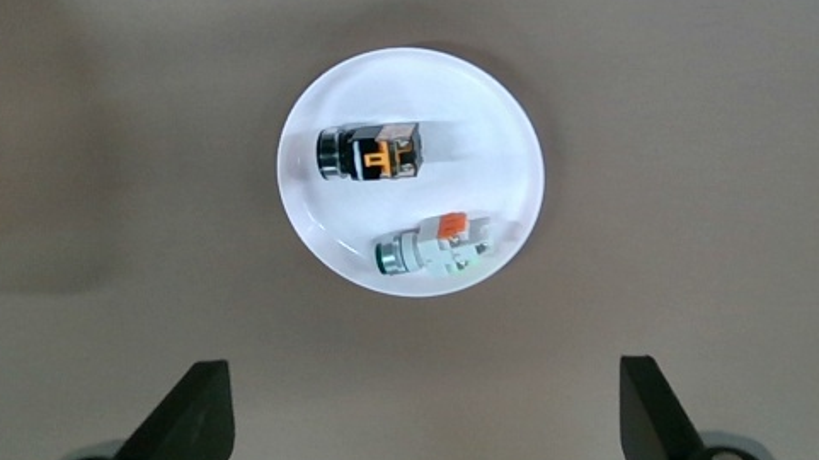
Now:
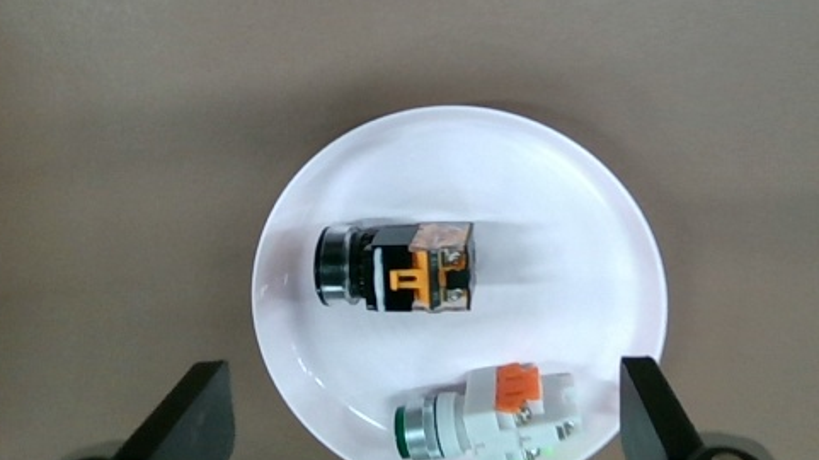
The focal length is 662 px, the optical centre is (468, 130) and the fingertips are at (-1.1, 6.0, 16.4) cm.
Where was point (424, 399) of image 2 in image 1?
[394, 238]
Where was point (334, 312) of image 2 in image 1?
[331, 184]
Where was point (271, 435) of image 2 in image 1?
[298, 268]
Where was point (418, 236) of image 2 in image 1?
[382, 132]
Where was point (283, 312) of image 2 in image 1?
[299, 187]
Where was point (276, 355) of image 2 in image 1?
[296, 215]
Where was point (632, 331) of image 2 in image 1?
[526, 189]
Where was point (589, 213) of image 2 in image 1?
[494, 113]
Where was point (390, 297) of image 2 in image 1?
[366, 171]
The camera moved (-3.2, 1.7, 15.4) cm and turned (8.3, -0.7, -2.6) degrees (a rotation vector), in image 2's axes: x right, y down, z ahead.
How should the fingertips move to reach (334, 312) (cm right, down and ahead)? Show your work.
Same point in image 1: (331, 184)
Lens distortion: small
Corrected for the turn = (331, 184) rotated by (-8.3, 0.7, 2.6) degrees = (332, 276)
Parallax in y = 276 − 312 = -36 px
Pixels from centre = 276 − 130 = 146 px
Depth = (focal length × move down − pixels from centre × move ahead) ÷ parallax = (662 × 1.7 − 146 × 15.4) ÷ (-36) = (1125.4 − 2248.4) ÷ (-36) = -1123 ÷ (-36) = 31.2 cm
Right of the camera = (x − centre x) × depth ÷ focal length = (334 − 468) × 31.2 ÷ 662 = -6.3 cm
Down from the camera = (y − centre y) × depth ÷ focal length = (312 − 130) × 31.2 ÷ 662 = 8.6 cm
Offset = (right, down, depth) − fingertips = (-6.3, 8.6, 31.2) − (-1.1, 6.0, 16.4) = (-5.2, 2.6, 14.8) cm
Between the fingers? no
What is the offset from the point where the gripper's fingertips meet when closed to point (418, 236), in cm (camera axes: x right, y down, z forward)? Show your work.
Same point in image 1: (382, 132)
Lens distortion: small
Corrected for the turn = (382, 132) rotated by (-8.3, 0.7, 2.6) degrees = (387, 225)
Parallax in x = 387 − 418 = -31 px
Pixels from centre = 387 − 468 = -81 px
Depth = (focal length × move right − pixels from centre × move ahead) ÷ parallax = (662 × (-3.2) − (-81) × 15.4) ÷ (-31) = (-2118.4 − (-1247.4)) ÷ (-31) = -871 ÷ (-31) = 28.1 cm
Right of the camera = (x − centre x) × depth ÷ focal length = (418 − 468) × 28.1 ÷ 662 = -2.1 cm
Down from the camera = (y − centre y) × depth ÷ focal length = (236 − 130) × 28.1 ÷ 662 = 4.5 cm
Offset = (right, down, depth) − fingertips = (-2.1, 4.5, 28.1) − (-1.1, 6.0, 16.4) = (-1.0, -1.5, 11.7) cm
Between the fingers? no
